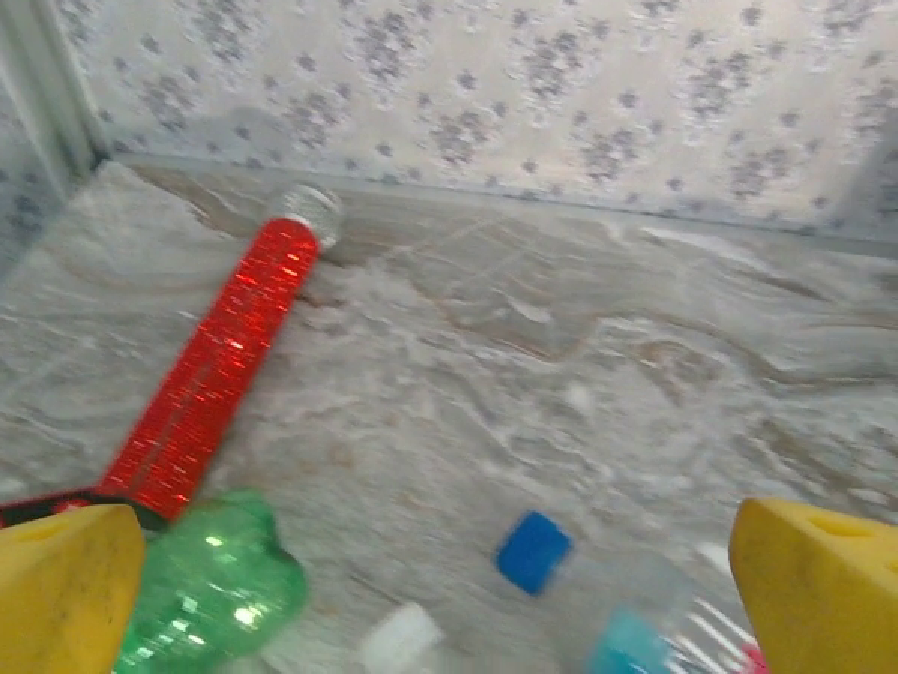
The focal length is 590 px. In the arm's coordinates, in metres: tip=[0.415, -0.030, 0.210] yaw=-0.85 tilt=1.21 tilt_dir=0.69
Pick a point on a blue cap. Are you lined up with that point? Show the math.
Blue cap: pixel (533, 548)
Spot straight below the gripper: below the image
Offset right in the image ≈ 0.054 m
Offset up in the image ≈ 0.059 m
Image right, in the arm's axes = (cos(yaw), sin(yaw)) = (cos(-0.85), sin(-0.85)) = (0.660, -0.751)
Image up, in the arm's axes = (-sin(yaw), cos(yaw)) = (0.751, 0.660)
Move = offset right × image right + offset up × image up = 0.054 × (0.660, -0.751) + 0.059 × (0.751, 0.660) = (0.080, -0.002) m
New position = tip + move = (0.415, -0.030) + (0.080, -0.002) = (0.495, -0.032) m
Length of the move = √(0.080² + (-0.002)²) = 0.080 m
Lined up (within 0.02 m)? 0.080 ≥ 0.02, so no
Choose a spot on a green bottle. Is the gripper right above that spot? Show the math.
Green bottle: pixel (215, 592)
Spot straight below the gripper: below the image
Offset right in the image ≈ -0.067 m
Offset up in the image ≈ 0.035 m
Image right, in the arm's axes = (cos(yaw), sin(yaw)) = (cos(-0.85), sin(-0.85)) = (0.660, -0.751)
Image up, in the arm's axes = (-sin(yaw), cos(yaw)) = (0.751, 0.660)
Move = offset right × image right + offset up × image up = -0.067 × (0.660, -0.751) + 0.035 × (0.751, 0.660) = (-0.018, 0.073) m
New position = tip + move = (0.415, -0.030) + (-0.018, 0.073) = (0.397, 0.043) m
Length of the move = √((-0.018)² + 0.073²) = 0.075 m
Lined up (within 0.02 m)? 0.075 ≥ 0.02, so no
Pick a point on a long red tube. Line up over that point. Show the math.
Long red tube: pixel (215, 367)
Spot straight below the gripper: below the image
Offset right in the image ≈ -0.097 m
Offset up in the image ≈ 0.145 m
Image right, in the arm's axes = (cos(yaw), sin(yaw)) = (cos(-0.85), sin(-0.85)) = (0.660, -0.751)
Image up, in the arm's axes = (-sin(yaw), cos(yaw)) = (0.751, 0.660)
Move = offset right × image right + offset up × image up = -0.097 × (0.660, -0.751) + 0.145 × (0.751, 0.660) = (0.045, 0.169) m
New position = tip + move = (0.415, -0.030) + (0.045, 0.169) = (0.460, 0.139) m
Length of the move = √(0.045² + 0.169²) = 0.175 m
Lined up before moving (within 0.02 m)? 0.175 ≥ 0.02, so no
